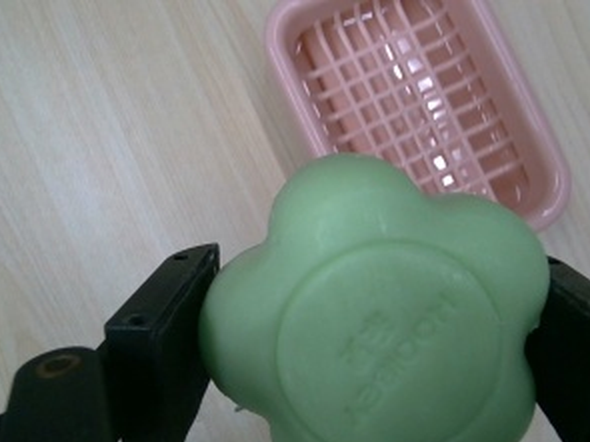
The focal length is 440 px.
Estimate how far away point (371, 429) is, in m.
0.071
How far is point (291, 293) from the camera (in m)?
0.070
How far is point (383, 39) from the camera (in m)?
0.178
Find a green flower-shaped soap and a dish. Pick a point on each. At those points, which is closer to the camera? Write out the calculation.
Green flower-shaped soap: pixel (373, 331), depth: about 6.9 cm
Dish: pixel (413, 95), depth: about 18.1 cm
Compare the depths: 6.9 < 18.1
Answer: green flower-shaped soap
